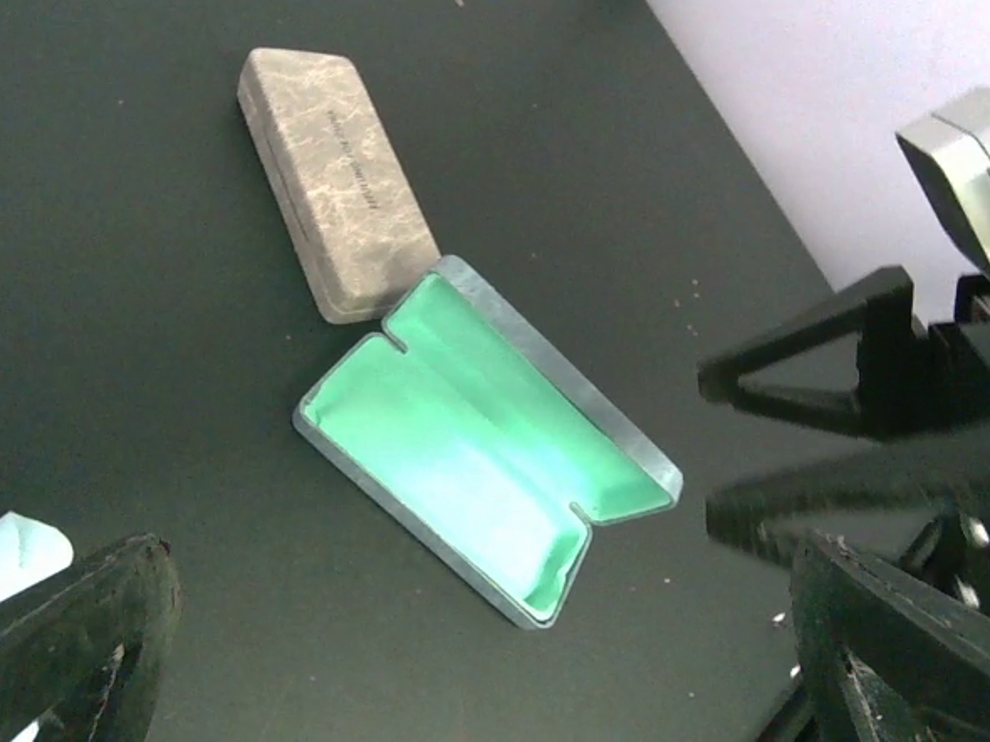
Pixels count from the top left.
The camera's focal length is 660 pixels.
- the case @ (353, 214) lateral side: left
